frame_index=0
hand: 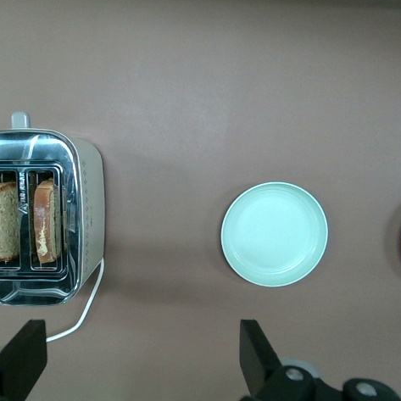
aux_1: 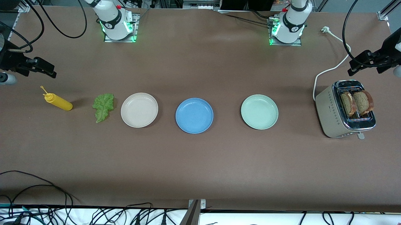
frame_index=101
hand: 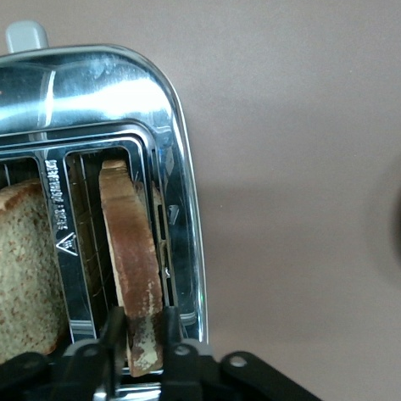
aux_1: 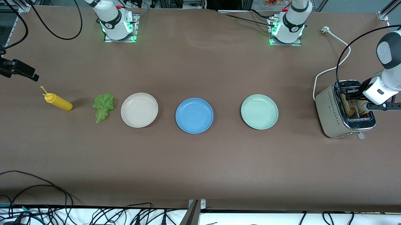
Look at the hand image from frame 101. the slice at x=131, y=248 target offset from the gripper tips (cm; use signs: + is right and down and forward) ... (+0, -4, -2)
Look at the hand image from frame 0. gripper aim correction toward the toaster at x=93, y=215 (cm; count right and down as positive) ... (-11, -1)
